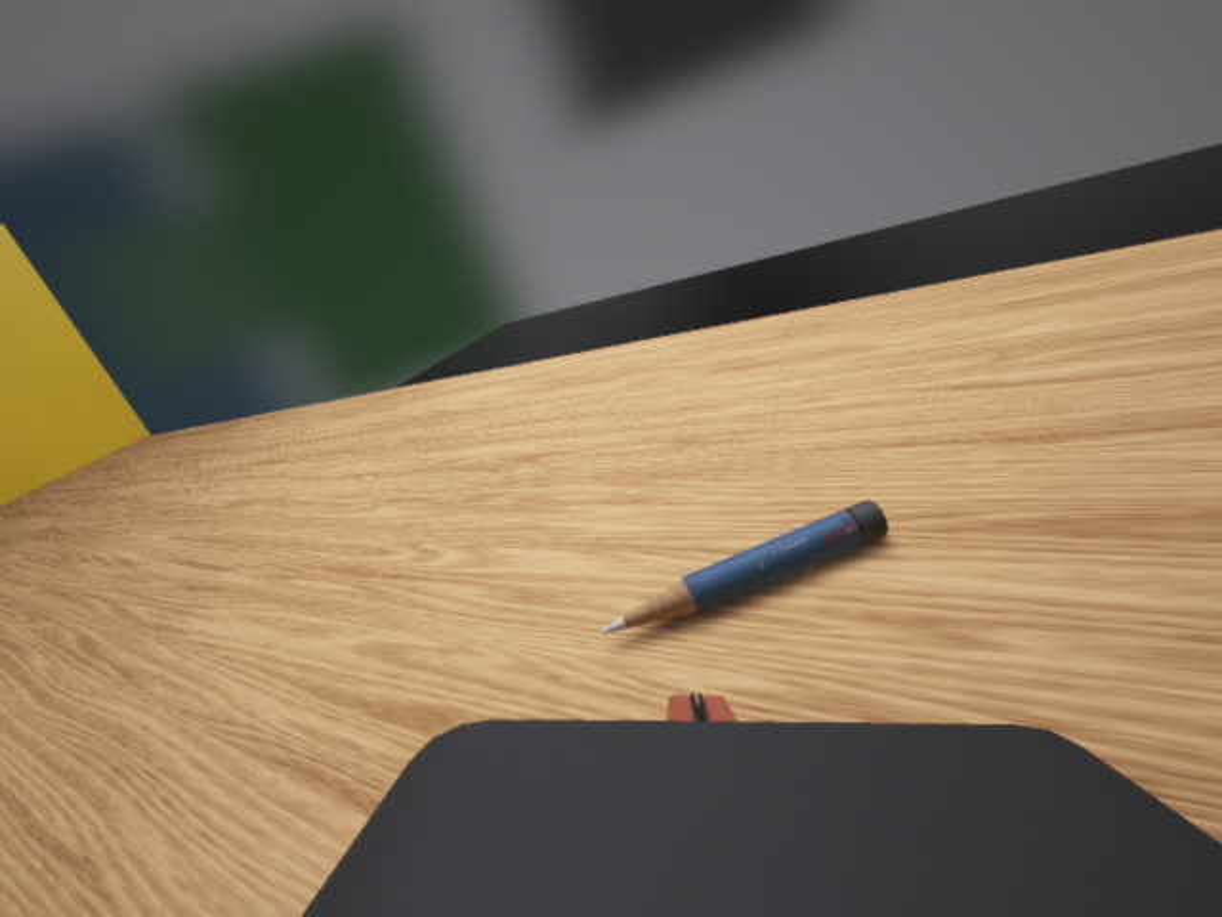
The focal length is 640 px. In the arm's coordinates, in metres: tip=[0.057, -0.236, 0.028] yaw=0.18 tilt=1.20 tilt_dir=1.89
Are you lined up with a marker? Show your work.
Marker: at (762, 566)
Where the gripper would land if it went straight down: (708, 735)
Offset right in the picture ~ 0.024 m
Offset up in the picture ~ 0.047 m
Picture right, in the arm's axes = (cos(yaw), sin(yaw)) = (cos(0.18), sin(0.18)) = (0.984, 0.179)
Picture up, in the arm's axes = (-sin(yaw), cos(yaw)) = (-0.179, 0.984)
Move = offset right * picture right + offset up * picture up = 0.024 * (0.984, 0.179) + 0.047 * (-0.179, 0.984) = (0.015, 0.051) m
New position = tip + move = (0.057, -0.236) + (0.015, 0.051) = (0.072, -0.185) m
Length of the move = sqrt(0.015**2 + 0.051**2) = 0.053 m
Lined up (within 0.02 m)? 0.053 >= 0.02, so no
